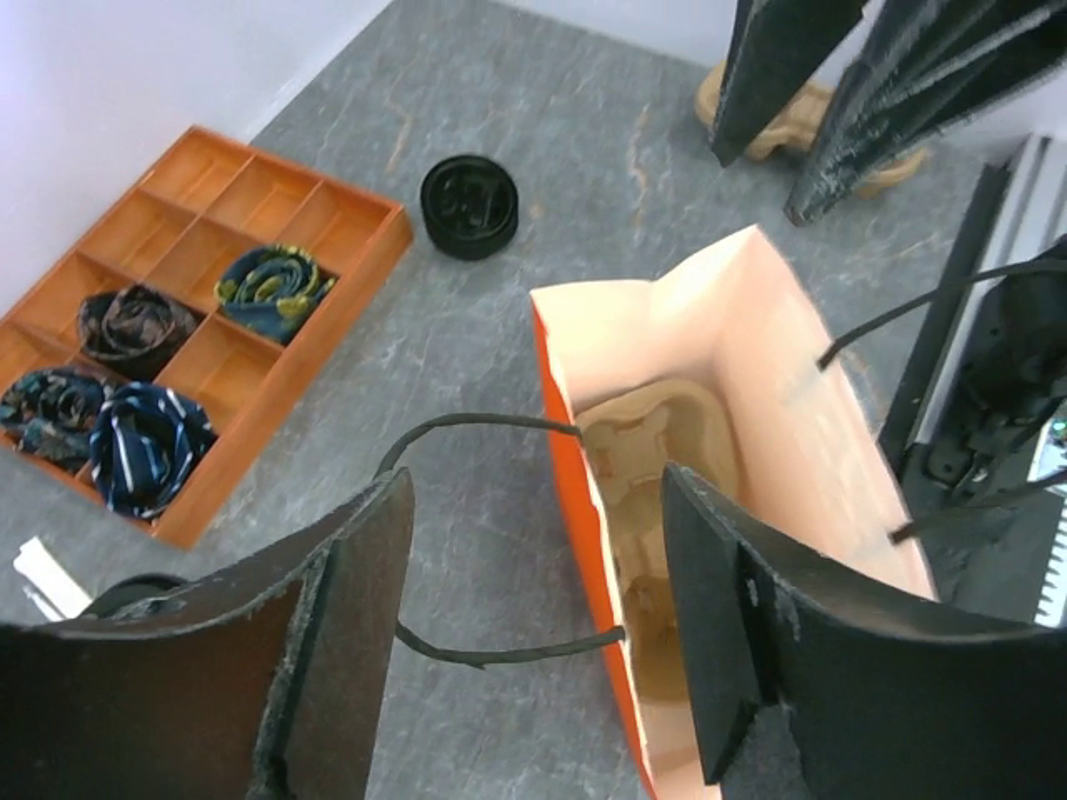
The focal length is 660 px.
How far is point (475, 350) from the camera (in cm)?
58.5
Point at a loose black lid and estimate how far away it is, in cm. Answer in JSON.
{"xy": [469, 204], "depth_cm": 60.9}
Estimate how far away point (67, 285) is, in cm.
60.4
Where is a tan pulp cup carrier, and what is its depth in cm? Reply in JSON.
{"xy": [642, 484], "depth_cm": 43.9}
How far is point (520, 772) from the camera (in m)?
0.44
